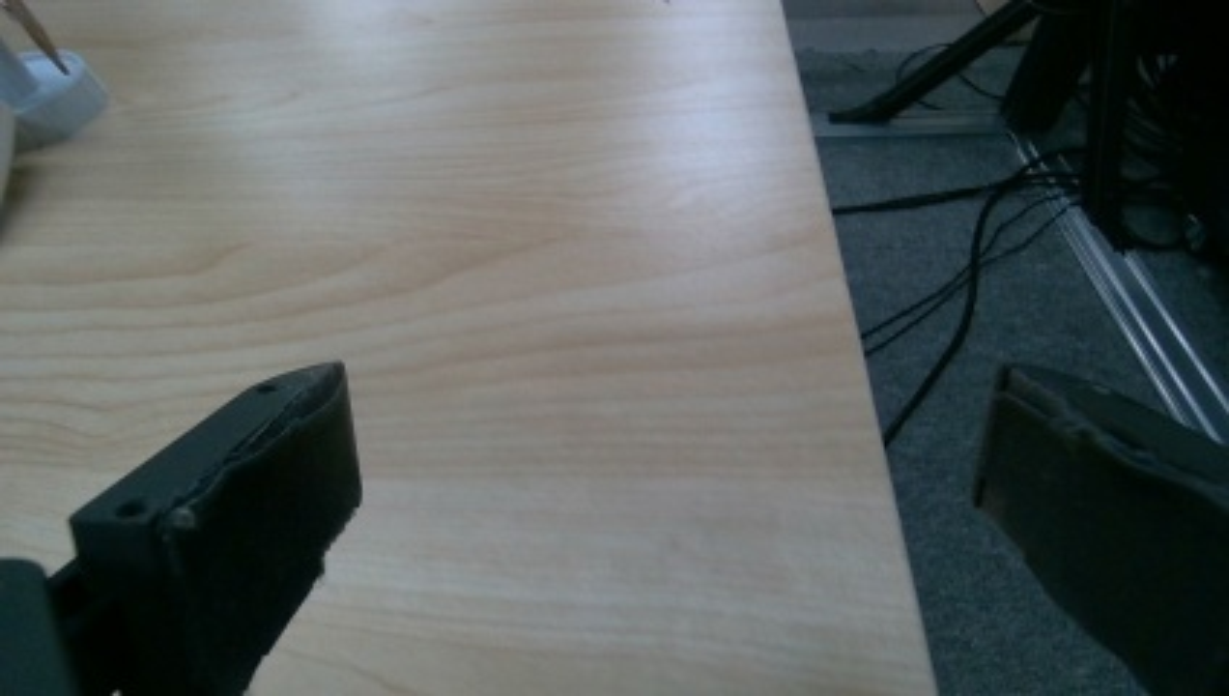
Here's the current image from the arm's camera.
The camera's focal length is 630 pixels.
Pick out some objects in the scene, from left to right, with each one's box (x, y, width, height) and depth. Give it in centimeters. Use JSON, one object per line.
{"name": "black metal stand", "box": [829, 0, 310, 249], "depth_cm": 93.5}
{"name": "black cable", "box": [832, 148, 252, 70], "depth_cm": 107.5}
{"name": "black cable", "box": [861, 194, 214, 163], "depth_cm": 93.3}
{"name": "black cable", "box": [884, 186, 128, 261], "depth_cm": 106.8}

